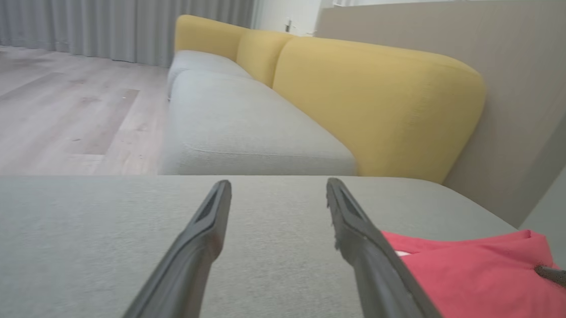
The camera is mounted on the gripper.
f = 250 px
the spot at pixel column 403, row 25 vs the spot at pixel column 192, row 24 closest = The spot at pixel column 403, row 25
